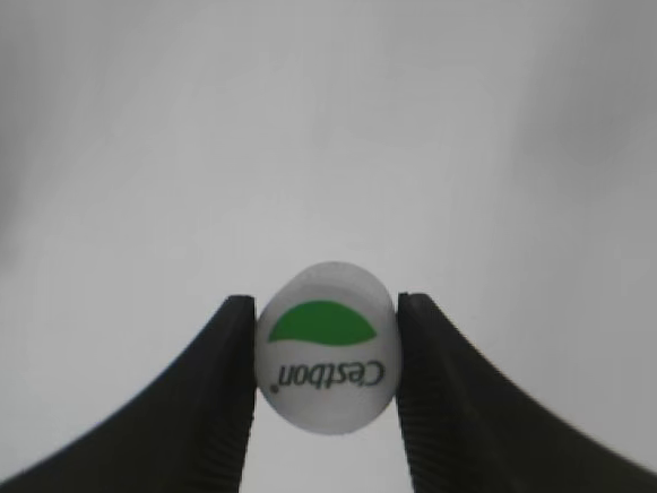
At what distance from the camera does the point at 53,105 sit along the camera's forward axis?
221mm

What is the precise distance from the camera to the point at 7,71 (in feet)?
0.718

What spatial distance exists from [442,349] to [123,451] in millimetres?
51

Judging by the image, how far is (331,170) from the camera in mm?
219

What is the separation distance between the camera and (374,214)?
222mm

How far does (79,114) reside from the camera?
0.724 ft

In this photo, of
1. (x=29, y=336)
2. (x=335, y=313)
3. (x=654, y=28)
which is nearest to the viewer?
(x=335, y=313)

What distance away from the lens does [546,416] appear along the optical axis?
0.249ft

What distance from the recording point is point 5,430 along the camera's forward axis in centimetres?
27.0

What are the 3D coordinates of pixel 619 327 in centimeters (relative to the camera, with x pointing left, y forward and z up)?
(-11.6, 22.3, -3.2)

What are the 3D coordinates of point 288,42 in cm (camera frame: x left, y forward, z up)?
(1.5, 20.8, 7.7)

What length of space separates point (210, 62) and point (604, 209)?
16.1 cm

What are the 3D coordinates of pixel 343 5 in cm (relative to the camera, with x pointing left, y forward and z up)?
(-0.5, 20.2, 8.9)

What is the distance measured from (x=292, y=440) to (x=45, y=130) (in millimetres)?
168

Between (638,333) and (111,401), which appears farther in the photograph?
(111,401)

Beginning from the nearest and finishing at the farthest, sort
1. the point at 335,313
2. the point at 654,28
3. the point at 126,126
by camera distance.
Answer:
the point at 335,313, the point at 654,28, the point at 126,126

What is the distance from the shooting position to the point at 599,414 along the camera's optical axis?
234mm

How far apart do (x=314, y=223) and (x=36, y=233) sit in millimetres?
117

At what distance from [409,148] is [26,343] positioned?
0.190 meters

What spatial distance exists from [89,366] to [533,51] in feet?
0.743

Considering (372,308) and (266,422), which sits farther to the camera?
(266,422)

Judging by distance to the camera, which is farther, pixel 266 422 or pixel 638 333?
pixel 266 422

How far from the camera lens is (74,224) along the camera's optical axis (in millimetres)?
233
